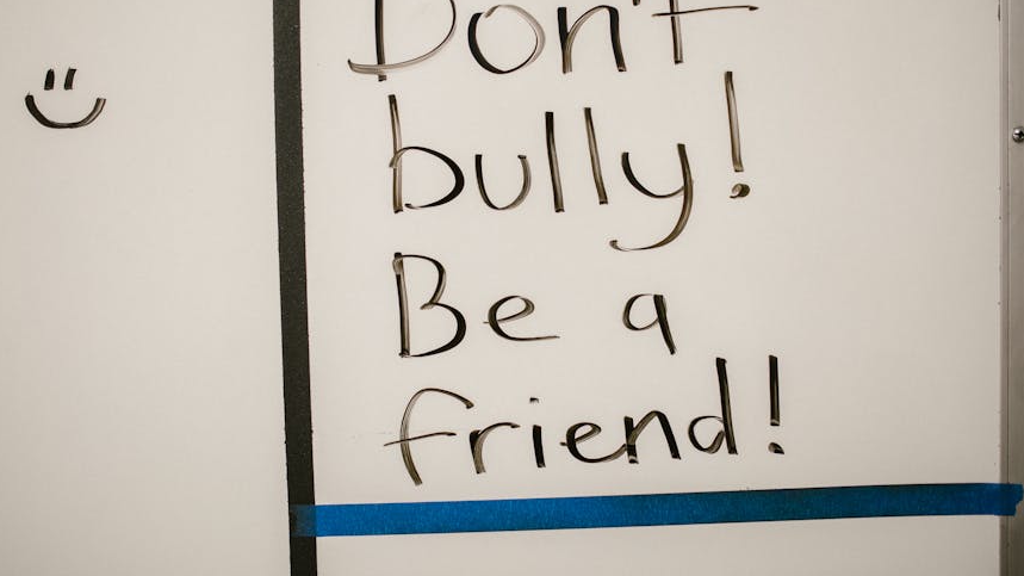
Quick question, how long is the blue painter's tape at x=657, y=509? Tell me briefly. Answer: At its longest, the blue painter's tape at x=657, y=509 measures roughly 0.530 m.
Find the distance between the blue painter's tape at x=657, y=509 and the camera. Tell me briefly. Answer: The z-distance from the camera to the blue painter's tape at x=657, y=509 is 0.444 m.
